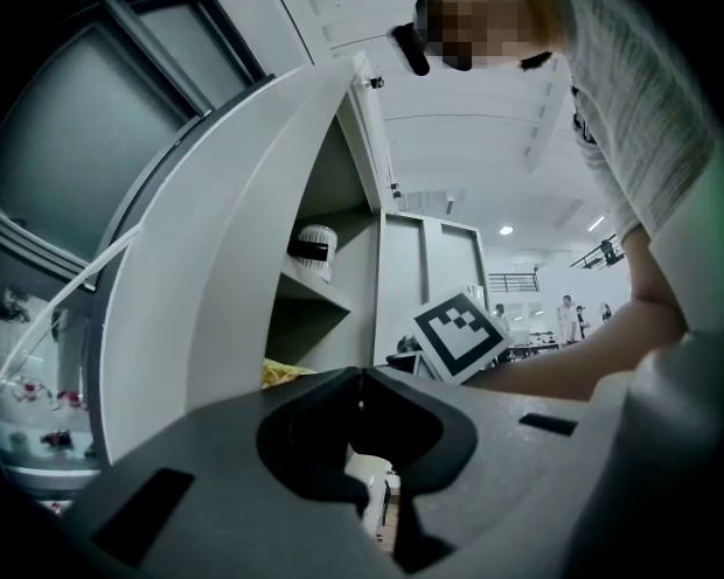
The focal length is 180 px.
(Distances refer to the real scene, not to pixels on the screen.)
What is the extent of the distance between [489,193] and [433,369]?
2602 mm

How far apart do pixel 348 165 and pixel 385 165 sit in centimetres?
25.9

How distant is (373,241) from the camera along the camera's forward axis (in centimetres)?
37.2

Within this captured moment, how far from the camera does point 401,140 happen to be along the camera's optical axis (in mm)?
1403

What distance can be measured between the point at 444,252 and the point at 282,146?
360 mm

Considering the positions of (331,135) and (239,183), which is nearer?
(239,183)

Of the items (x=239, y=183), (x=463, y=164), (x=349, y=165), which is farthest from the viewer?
(x=463, y=164)

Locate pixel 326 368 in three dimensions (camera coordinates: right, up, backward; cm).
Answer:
(-6.7, -14.8, -31.1)

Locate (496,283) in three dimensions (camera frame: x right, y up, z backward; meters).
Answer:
(3.004, 0.133, -3.367)

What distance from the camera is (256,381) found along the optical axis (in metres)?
0.071

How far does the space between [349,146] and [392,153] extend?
1823mm

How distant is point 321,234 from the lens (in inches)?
9.13

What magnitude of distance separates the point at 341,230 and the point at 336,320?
212 mm

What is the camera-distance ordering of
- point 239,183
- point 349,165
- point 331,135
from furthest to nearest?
point 349,165, point 331,135, point 239,183

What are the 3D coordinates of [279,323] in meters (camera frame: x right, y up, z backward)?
(-0.184, -0.078, -0.370)

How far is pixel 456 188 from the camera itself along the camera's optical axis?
71.32 inches

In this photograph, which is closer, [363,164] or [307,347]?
[363,164]

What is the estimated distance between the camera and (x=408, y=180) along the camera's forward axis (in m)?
1.833

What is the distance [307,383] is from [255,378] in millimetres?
26

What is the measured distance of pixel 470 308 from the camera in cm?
12.5

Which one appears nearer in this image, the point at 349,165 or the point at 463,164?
the point at 349,165

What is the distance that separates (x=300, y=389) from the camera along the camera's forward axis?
75 millimetres

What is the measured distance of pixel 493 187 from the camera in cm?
166.6
